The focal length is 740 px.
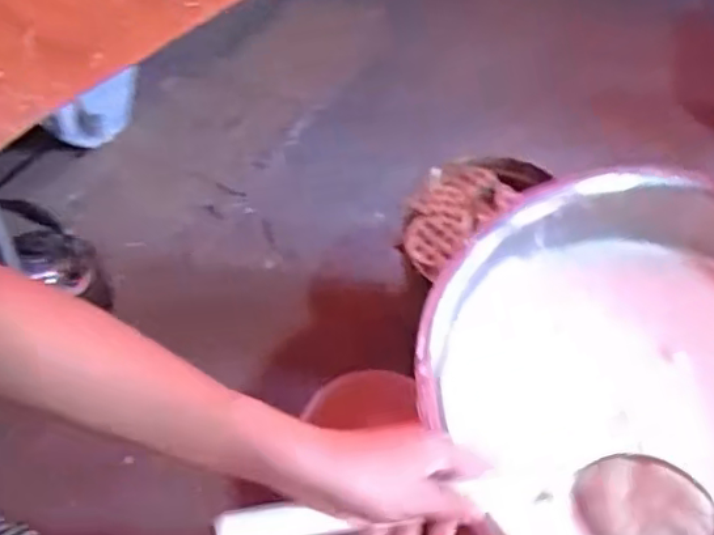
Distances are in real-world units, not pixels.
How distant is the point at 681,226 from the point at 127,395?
69.7cm

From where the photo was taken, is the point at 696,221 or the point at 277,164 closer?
the point at 696,221

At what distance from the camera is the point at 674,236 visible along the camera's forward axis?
0.873 meters

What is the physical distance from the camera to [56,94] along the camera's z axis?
1108 mm

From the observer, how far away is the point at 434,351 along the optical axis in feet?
2.586

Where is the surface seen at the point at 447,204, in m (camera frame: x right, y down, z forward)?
(0.150, -0.104, 1.231)

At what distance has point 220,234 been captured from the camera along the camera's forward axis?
1.739m

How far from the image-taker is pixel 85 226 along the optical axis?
166.3 centimetres

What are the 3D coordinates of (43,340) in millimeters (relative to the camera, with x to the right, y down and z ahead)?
(-163, 38, 386)

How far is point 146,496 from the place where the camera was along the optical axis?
133.6cm

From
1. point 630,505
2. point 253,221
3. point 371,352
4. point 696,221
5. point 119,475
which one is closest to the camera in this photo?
point 630,505

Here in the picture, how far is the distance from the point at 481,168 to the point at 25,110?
0.722 meters

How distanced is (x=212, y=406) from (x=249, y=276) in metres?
1.317

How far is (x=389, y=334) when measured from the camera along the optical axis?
1.588 m

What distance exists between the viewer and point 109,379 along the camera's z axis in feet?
1.290

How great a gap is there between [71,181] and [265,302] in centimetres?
51.6

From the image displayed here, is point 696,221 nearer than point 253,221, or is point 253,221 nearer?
point 696,221

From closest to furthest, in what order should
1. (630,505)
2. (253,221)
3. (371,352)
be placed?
(630,505)
(371,352)
(253,221)

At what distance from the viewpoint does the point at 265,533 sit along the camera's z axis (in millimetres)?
417

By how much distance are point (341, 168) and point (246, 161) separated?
230mm

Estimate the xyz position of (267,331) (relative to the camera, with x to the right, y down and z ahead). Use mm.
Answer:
(-198, 143, 1644)

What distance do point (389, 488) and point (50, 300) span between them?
215 mm

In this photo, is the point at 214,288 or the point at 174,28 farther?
the point at 214,288
